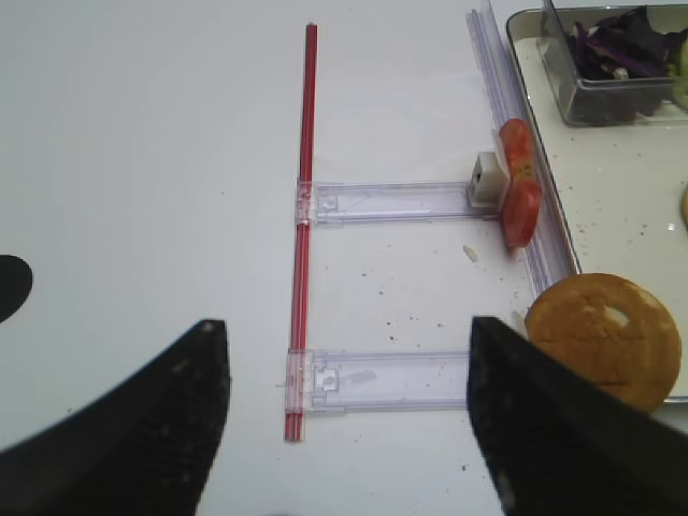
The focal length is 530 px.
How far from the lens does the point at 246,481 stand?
0.303 m

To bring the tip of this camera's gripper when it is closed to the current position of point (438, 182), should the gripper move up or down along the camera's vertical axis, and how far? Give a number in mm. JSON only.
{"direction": "up", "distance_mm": 69}

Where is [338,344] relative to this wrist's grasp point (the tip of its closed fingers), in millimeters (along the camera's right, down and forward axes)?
(-6, 45, 225)

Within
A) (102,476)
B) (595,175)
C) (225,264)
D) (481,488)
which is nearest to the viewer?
(102,476)

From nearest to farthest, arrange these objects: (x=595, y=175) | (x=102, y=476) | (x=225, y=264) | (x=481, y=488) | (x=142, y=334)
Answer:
(x=102, y=476) → (x=481, y=488) → (x=142, y=334) → (x=225, y=264) → (x=595, y=175)

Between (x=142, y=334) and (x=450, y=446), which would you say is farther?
(x=142, y=334)

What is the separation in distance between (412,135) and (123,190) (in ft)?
0.790

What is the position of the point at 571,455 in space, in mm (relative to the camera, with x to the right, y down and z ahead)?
(30, 30, 71)

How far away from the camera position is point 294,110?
1.536 feet

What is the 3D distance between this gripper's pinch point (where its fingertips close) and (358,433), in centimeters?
21.5

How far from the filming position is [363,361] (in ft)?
1.112

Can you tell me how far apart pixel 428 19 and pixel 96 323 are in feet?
1.351

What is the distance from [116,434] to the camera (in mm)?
71

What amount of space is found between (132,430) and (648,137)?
1.541 ft

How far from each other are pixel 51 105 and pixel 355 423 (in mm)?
393

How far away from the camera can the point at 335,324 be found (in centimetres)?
35.4

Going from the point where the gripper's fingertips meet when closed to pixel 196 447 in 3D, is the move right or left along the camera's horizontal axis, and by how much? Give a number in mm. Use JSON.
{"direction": "left", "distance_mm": 29}

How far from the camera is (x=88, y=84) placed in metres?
0.497

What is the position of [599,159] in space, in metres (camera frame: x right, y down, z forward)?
(0.203, -0.059, 0.425)

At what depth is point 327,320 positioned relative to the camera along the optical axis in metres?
0.356

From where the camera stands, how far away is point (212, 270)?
38.1cm

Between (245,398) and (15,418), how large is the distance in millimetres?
142

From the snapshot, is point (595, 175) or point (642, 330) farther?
point (595, 175)

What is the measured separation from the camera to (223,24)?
54.1cm

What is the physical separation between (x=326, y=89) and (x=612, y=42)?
9.87 inches

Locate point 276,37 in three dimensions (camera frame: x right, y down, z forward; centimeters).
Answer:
(-6.8, -19.6, 52.7)

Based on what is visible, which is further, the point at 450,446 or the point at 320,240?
the point at 320,240
